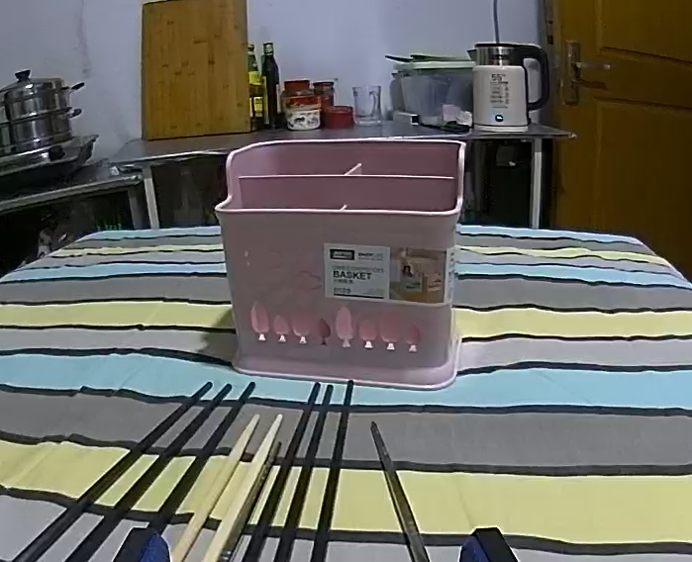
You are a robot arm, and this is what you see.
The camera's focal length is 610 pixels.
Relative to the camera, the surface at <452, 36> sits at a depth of 6.1 feet.
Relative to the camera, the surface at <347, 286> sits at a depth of 1.2 feet.
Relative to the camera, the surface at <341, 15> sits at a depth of 5.8 feet.
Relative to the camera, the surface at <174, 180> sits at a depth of 5.5 feet.
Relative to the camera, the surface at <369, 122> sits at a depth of 5.8 feet.
